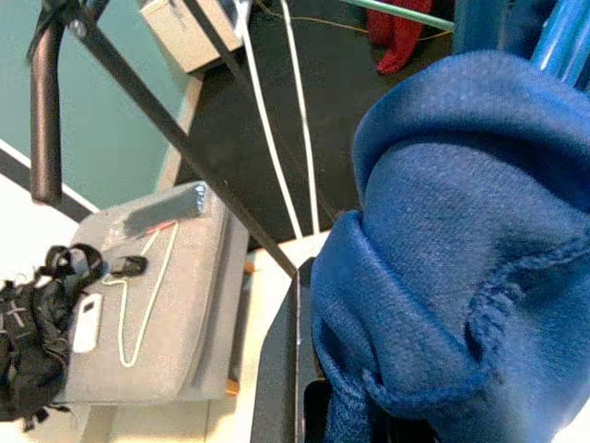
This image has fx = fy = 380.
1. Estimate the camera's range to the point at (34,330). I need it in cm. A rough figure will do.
About 78cm.
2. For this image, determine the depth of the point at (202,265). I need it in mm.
About 793mm.
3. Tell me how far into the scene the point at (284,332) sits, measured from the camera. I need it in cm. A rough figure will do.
About 8cm.
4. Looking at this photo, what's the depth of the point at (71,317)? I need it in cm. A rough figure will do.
About 87cm.
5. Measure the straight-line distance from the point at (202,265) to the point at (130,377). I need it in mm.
About 250mm.
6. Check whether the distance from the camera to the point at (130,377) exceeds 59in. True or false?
False.
